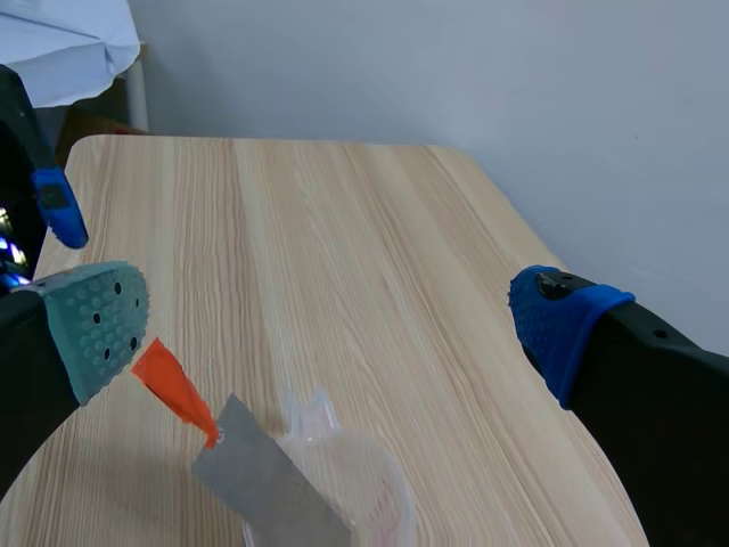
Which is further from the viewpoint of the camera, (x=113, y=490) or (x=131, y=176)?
(x=131, y=176)

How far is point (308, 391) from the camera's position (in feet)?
1.256

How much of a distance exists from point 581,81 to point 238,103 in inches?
23.88

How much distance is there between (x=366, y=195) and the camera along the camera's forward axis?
61.9 centimetres

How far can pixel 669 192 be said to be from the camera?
2.322ft

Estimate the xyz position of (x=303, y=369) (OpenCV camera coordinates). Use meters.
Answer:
(-0.061, 0.088, 0.398)

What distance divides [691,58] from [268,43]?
649 millimetres

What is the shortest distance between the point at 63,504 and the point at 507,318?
422mm

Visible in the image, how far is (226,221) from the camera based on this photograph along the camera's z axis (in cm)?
52.3

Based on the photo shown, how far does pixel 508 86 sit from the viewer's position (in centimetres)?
69.5

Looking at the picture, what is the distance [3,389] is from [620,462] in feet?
0.359

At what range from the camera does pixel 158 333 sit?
395 mm

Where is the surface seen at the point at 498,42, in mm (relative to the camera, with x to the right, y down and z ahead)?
(190, -344, 664)

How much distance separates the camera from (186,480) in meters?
0.313

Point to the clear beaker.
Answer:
(367, 491)

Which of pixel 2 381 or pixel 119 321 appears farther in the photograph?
pixel 119 321

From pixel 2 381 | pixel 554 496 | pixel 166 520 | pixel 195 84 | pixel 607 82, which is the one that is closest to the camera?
pixel 2 381

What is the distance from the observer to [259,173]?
1.987 feet
